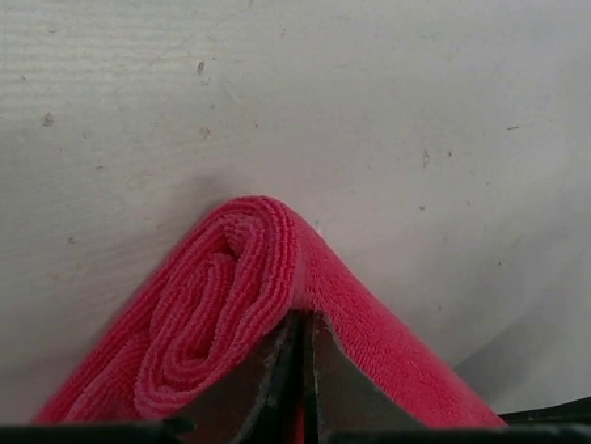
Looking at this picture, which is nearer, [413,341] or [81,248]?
[81,248]

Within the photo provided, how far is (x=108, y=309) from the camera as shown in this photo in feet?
0.476

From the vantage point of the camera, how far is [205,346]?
0.139m

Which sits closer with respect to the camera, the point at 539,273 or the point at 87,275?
the point at 87,275

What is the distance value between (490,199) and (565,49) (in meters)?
0.097

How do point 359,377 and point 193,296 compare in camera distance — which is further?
point 193,296

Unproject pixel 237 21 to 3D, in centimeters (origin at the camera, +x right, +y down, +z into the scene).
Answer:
(-1.7, -6.0, 15.6)

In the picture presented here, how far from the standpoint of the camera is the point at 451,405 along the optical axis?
17.1cm

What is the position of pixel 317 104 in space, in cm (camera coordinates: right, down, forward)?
(0.8, -4.0, 17.6)

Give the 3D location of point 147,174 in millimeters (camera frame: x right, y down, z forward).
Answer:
(-41, -13, 147)

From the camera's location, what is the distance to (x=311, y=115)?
17.5 cm

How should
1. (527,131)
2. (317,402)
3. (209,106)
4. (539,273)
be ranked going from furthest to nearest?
(539,273)
(527,131)
(209,106)
(317,402)

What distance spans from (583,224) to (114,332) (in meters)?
0.272

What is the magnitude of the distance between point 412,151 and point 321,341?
113 millimetres

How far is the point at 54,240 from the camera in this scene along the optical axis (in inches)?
5.32

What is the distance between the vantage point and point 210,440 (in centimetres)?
6.5

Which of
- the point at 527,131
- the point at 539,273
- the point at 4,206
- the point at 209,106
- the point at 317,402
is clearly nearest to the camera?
the point at 317,402

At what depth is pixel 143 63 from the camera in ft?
0.467

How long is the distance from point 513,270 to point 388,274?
9.2cm

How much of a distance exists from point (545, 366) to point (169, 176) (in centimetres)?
25.3

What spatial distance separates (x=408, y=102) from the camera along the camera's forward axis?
0.657ft

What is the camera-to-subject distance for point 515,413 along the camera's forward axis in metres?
0.255

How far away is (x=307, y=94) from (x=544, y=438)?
0.152m
